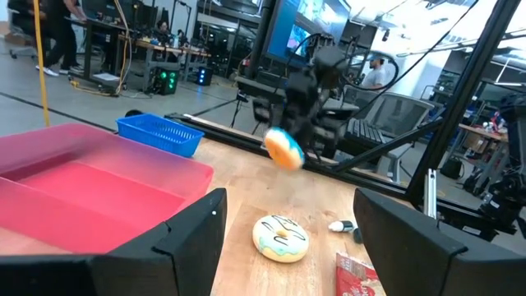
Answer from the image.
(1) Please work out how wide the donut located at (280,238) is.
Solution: Close to 0.080 m.
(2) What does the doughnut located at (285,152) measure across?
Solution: I'd say 0.053 m.
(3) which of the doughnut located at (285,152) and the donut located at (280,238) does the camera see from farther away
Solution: That would be the doughnut.
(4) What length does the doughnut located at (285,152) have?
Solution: Looks like 0.086 m.
